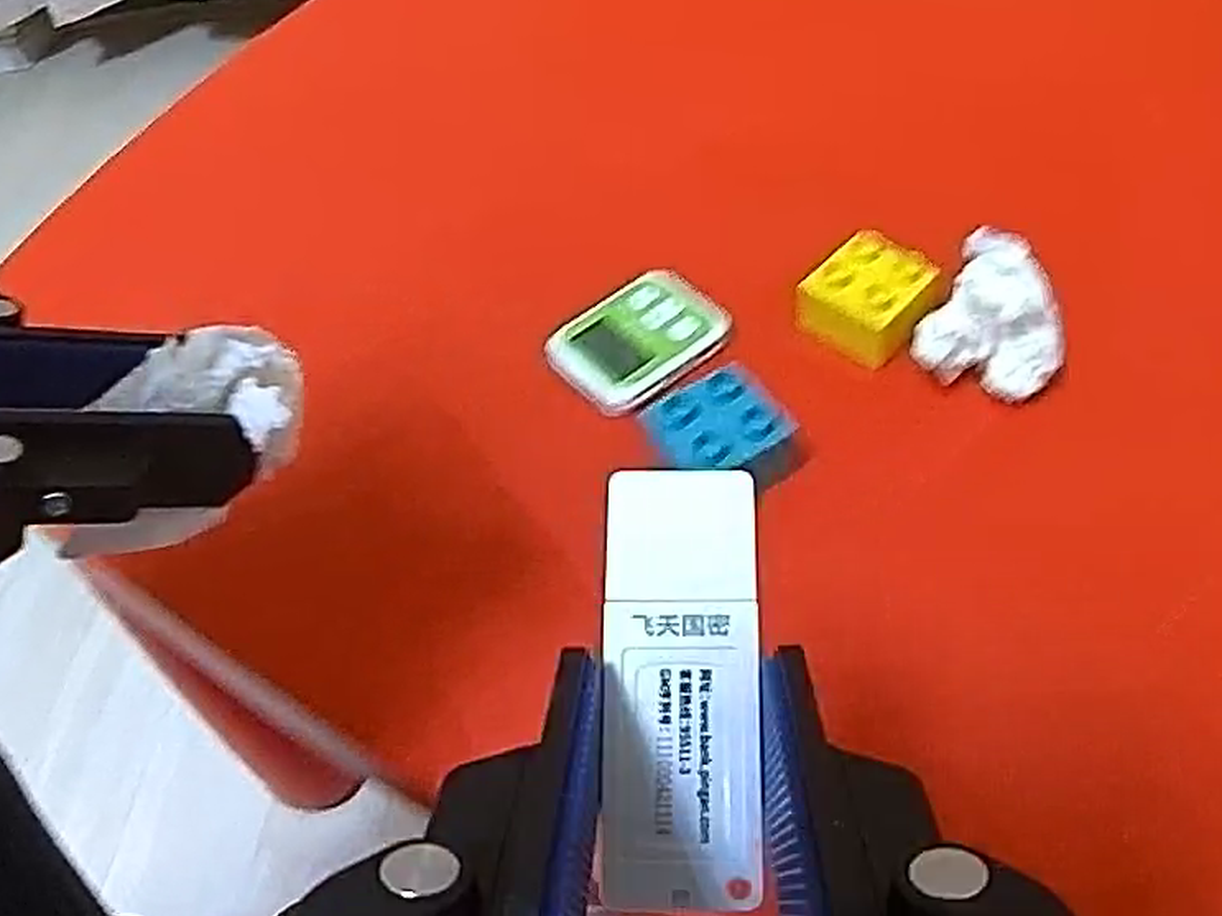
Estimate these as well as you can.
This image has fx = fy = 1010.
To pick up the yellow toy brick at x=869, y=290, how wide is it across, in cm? 3.6 cm
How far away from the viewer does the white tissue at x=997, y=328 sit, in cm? 28.5 cm
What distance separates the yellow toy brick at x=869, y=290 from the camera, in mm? 303 mm
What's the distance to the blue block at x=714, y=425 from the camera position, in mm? 277 mm
